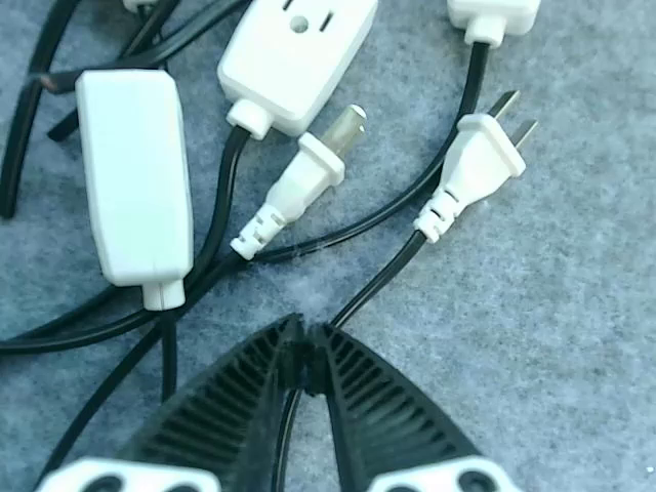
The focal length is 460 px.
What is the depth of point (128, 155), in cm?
10.8
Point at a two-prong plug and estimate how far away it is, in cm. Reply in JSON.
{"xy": [479, 154], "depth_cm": 13.5}
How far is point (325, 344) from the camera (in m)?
0.114
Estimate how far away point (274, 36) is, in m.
0.127
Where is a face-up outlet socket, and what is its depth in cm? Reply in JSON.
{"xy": [298, 46], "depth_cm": 12.8}
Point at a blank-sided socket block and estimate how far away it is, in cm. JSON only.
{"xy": [131, 185], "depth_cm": 10.8}
